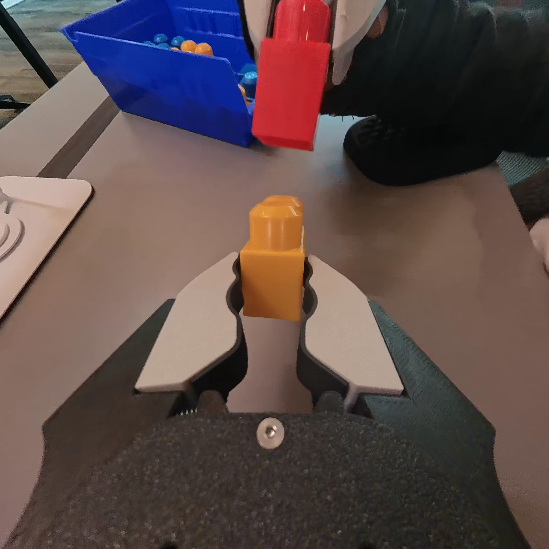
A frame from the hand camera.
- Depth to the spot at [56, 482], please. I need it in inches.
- The camera is 1.8 in from the spot at [56, 482].
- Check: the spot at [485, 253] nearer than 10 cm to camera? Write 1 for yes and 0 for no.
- 0
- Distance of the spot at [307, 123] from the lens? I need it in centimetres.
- Around 11.2 cm.
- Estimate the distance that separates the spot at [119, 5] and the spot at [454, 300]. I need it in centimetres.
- The distance is about 60.7 cm.
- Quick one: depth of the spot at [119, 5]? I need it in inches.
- I'd say 13.9 in.
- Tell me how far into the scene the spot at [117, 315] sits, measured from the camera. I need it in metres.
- Its depth is about 0.217 m.
